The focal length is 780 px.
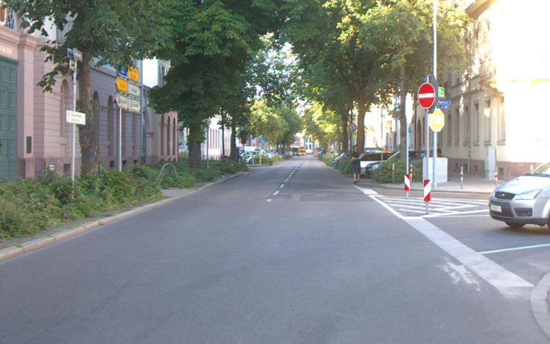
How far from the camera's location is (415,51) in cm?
3639

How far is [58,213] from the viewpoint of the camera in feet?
55.0

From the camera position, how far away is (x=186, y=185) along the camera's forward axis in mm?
32640

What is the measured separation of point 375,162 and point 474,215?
843 inches

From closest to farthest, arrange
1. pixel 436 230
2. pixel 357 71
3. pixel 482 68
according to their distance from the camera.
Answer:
pixel 436 230 → pixel 482 68 → pixel 357 71

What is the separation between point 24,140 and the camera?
31764 millimetres

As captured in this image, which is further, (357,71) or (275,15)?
(357,71)

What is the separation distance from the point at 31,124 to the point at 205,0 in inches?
417

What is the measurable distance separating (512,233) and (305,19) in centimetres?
2351

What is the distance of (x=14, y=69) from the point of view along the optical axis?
31494 mm

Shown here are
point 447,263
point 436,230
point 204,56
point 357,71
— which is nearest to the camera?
point 447,263

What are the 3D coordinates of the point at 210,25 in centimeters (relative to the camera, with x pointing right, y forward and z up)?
(-278, 3433, 606)

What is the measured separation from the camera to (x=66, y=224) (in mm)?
16256

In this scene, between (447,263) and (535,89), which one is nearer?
(447,263)

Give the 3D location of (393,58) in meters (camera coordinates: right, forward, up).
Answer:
(5.04, 33.04, 4.60)

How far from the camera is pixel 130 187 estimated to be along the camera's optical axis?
71.7 feet

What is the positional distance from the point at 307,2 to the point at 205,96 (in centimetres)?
662

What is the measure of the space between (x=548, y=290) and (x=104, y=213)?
13.0 metres

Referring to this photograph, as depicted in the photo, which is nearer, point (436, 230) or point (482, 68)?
point (436, 230)

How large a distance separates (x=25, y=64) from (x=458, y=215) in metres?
20.4

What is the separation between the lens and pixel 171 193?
96.4ft

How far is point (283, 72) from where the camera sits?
207 ft

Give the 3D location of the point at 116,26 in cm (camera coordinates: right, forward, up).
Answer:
(-378, 1894, 330)
